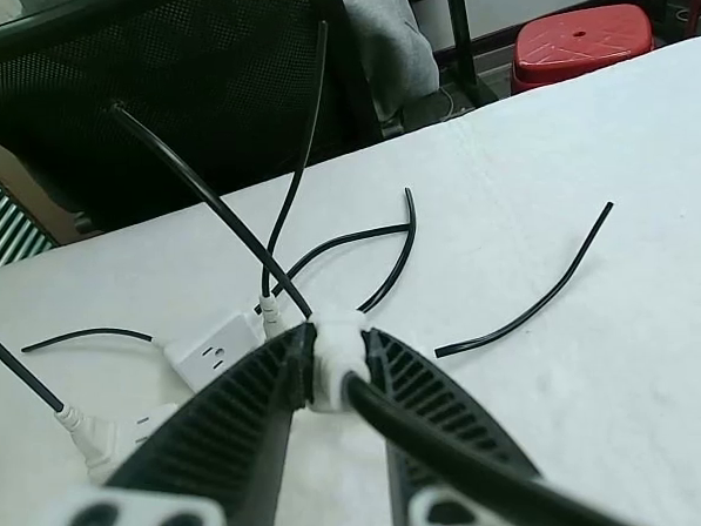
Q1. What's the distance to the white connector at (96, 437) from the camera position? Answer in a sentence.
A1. The camera is separated from the white connector at (96, 437) by 26.7 cm.

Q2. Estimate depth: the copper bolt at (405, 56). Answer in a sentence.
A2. No copper bolt in view, so I can't say.

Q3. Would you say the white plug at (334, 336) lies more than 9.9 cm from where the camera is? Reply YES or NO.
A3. YES

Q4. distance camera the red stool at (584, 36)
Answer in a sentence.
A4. The red stool at (584, 36) appears at a camera distance of 102.0 cm.

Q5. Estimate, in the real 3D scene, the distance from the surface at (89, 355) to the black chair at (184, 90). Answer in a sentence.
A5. The direct distance between the surface at (89, 355) and the black chair at (184, 90) works out to 28.0 cm.

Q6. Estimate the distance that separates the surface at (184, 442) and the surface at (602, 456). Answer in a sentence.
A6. Going straight from the surface at (184, 442) to the surface at (602, 456) covers 19.2 cm.

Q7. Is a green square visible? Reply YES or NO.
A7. NO

